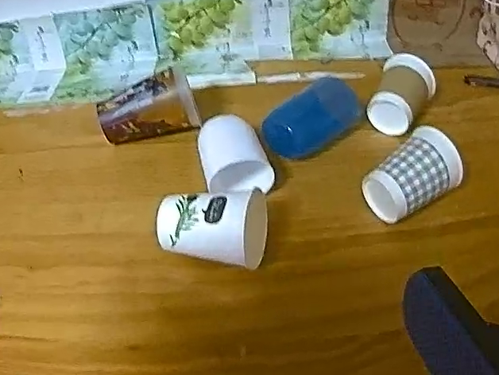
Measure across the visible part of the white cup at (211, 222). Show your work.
True span ~ 5.6 cm
Endpoints: (211, 193), (211, 259)
Span in pixels = 259 - 193 = 66 px
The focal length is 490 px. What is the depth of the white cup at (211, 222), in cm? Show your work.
Distance = focal length * true span / span in pixels = 490 * 5.6 / 66 = 41.6 cm
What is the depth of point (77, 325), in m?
0.40
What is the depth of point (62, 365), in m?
0.37
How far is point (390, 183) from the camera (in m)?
0.43
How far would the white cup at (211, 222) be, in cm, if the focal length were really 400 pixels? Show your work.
Distance = focal length * true span / span in pixels = 400 * 5.6 / 66 = 33.9 cm
